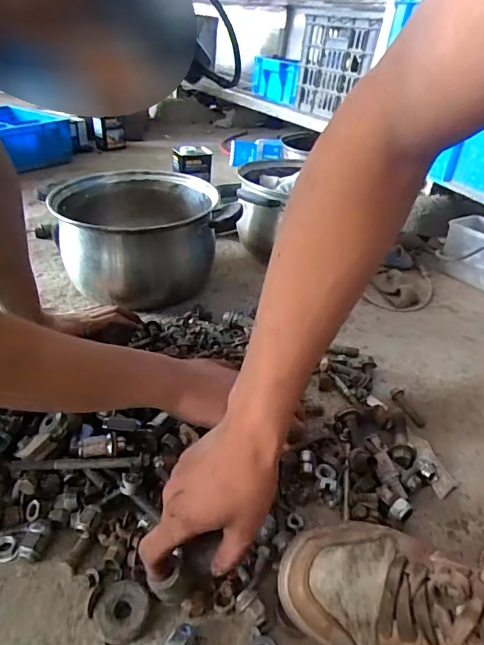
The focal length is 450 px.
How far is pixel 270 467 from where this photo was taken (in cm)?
32.9

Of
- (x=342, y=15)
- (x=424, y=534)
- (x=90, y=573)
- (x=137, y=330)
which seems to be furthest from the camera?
(x=342, y=15)

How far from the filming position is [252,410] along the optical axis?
322 mm

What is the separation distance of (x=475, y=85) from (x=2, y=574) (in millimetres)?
488

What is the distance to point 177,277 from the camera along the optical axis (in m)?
0.73

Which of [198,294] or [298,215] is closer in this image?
[298,215]

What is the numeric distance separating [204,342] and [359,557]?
376 millimetres

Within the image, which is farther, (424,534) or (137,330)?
(137,330)

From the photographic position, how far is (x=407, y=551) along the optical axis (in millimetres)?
361

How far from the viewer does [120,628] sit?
0.35 metres

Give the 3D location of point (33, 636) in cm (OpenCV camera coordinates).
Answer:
(-16.2, 24.4, 35.1)

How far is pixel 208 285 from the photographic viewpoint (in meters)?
0.83

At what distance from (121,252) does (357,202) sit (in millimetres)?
473

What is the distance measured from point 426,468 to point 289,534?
0.582 feet

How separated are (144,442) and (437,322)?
560mm

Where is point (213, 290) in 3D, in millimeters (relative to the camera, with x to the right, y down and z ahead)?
(-53, -58, 822)

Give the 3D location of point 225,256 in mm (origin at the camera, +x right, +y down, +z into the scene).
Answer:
(-34, -140, 953)

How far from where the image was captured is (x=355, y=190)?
268mm

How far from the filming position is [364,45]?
1221 mm

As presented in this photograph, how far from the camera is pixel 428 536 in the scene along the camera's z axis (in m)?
0.45

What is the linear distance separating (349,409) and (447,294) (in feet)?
1.48

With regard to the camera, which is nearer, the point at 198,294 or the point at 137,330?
the point at 137,330

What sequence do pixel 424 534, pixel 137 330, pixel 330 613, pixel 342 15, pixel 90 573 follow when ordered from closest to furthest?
pixel 330 613 → pixel 90 573 → pixel 424 534 → pixel 137 330 → pixel 342 15
